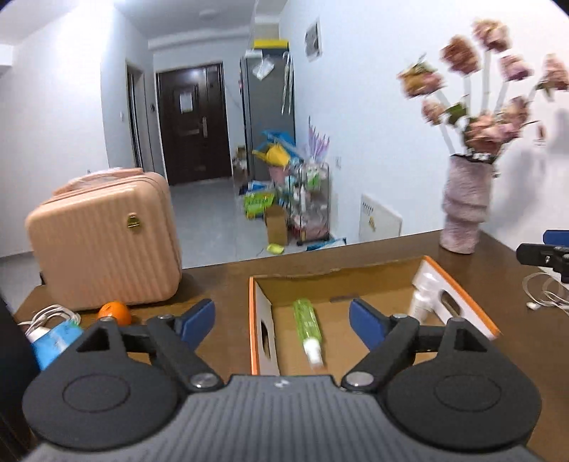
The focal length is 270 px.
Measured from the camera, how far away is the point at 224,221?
9.195 ft

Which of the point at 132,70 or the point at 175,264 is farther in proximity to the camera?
the point at 132,70

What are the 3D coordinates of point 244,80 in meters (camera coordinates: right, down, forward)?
(-0.410, -1.668, 2.450)

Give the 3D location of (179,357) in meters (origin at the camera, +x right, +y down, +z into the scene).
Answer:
(-0.031, 0.036, 0.069)

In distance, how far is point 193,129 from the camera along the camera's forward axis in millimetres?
4045

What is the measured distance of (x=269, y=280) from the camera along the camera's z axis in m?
0.42

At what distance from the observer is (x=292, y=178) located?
2208 mm

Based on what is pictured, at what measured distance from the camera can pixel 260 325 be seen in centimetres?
33.8

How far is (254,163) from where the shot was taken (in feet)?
9.49

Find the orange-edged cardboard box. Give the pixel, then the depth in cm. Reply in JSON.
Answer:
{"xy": [253, 320], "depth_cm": 32.6}

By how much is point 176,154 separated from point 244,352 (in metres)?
4.46

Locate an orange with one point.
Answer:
(115, 313)

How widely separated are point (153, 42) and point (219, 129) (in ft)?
6.58

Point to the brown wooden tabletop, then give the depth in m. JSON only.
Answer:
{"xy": [221, 284], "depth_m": 0.518}

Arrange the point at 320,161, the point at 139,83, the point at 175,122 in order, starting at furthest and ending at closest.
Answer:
1. the point at 175,122
2. the point at 139,83
3. the point at 320,161

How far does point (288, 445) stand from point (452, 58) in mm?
509

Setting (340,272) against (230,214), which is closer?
(340,272)

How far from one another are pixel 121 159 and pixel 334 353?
293.5 cm

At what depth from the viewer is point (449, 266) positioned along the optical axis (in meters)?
0.52

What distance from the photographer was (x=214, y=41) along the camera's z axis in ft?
11.19
